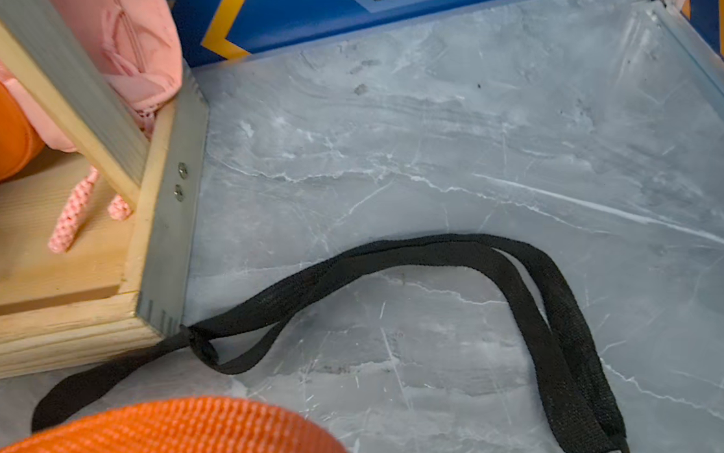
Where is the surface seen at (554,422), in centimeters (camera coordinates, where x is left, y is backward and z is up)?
(-10.2, -22.3, -9.7)

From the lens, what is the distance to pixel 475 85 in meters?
0.402

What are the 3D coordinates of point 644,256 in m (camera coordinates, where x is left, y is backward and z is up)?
(-0.186, -0.286, -0.019)

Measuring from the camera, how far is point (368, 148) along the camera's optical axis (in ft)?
1.240

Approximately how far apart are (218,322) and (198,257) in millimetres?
72

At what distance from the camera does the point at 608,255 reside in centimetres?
29.1

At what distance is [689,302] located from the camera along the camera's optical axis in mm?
265

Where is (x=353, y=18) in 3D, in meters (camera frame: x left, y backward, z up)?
(0.009, -0.501, 0.212)

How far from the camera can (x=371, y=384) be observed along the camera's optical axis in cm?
26.5

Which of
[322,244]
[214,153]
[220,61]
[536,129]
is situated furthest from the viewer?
[220,61]

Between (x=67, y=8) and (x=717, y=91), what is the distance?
1.695 ft

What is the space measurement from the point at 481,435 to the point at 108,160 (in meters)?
0.283

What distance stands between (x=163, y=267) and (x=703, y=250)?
0.359 m

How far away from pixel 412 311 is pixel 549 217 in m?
0.120

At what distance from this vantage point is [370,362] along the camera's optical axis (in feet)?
0.896

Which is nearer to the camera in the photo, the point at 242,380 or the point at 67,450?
the point at 67,450

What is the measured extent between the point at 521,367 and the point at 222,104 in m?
0.352

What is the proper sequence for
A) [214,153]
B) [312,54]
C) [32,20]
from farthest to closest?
[312,54] → [214,153] → [32,20]

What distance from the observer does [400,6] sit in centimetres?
49.7

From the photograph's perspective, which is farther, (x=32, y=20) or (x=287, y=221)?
(x=287, y=221)

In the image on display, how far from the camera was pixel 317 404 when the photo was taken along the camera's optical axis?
26.3cm

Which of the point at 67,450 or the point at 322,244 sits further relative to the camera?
the point at 322,244

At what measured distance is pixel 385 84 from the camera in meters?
0.423
